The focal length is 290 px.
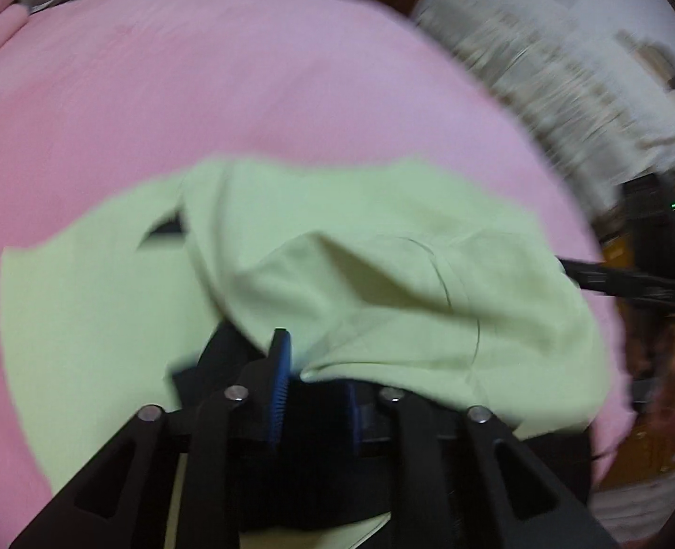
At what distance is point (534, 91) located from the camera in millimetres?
980

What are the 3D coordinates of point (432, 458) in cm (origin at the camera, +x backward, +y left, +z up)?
(-5.8, -2.4, -4.5)

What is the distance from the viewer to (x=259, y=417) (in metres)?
0.075

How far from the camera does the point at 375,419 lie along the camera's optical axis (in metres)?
0.078

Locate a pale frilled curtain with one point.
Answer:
(560, 83)

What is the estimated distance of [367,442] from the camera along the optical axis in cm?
7.0

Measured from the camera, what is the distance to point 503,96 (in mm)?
1137

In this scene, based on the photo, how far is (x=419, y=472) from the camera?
0.176 ft

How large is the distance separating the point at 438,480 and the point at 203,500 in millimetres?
51

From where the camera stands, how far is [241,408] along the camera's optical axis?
7.8cm

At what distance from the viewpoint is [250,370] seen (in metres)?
0.095

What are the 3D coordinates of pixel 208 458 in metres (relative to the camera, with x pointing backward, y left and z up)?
(-0.054, 0.030, -0.044)

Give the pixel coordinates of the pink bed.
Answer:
(182, 92)
